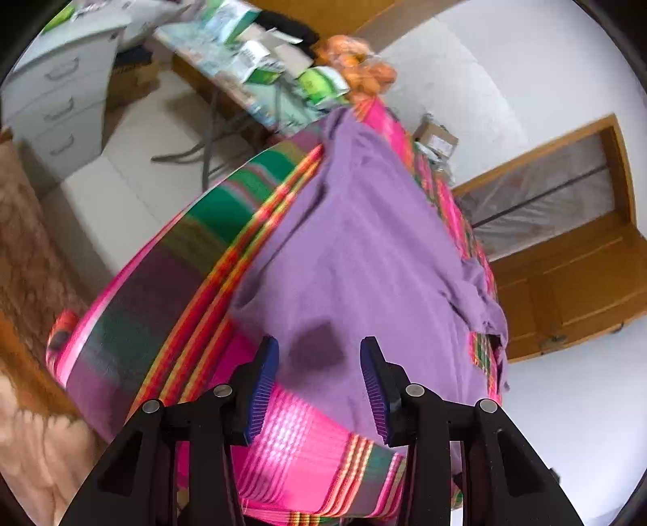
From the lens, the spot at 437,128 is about 107.4 centimeters away.
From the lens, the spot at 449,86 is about 94.8 centimeters away.
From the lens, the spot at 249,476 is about 10.8 centimeters away.
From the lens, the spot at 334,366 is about 16.0 centimeters away.
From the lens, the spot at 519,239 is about 156.2 centimeters away.
